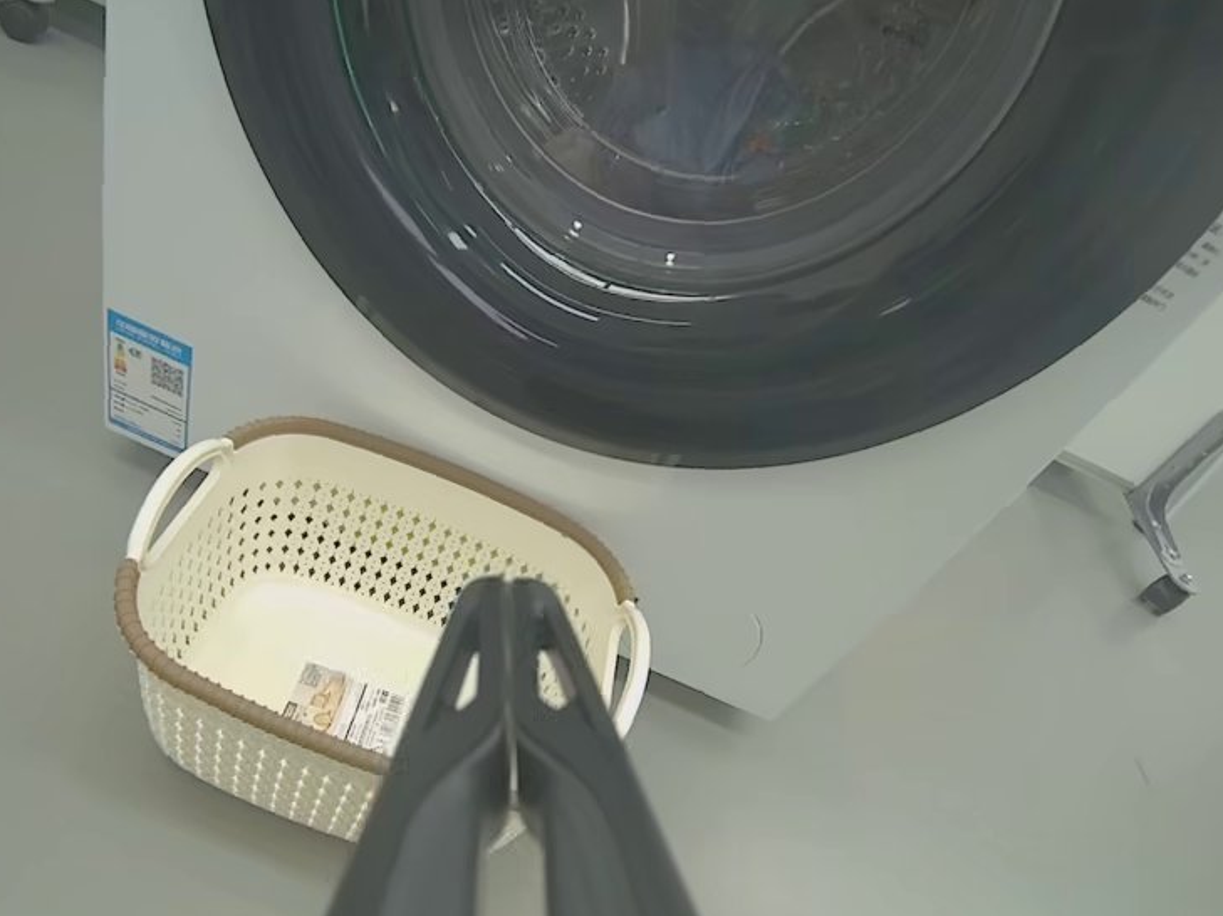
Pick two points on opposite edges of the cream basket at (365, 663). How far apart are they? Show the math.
Actual size: about 25.3 cm
Edges: (299, 823), (449, 464)
Size in the image = sqrt((449 - 299)^2 + (823 - 464)^2) = 389 px
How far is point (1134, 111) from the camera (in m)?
0.346
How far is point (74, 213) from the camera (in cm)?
87.0
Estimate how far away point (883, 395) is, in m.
0.437
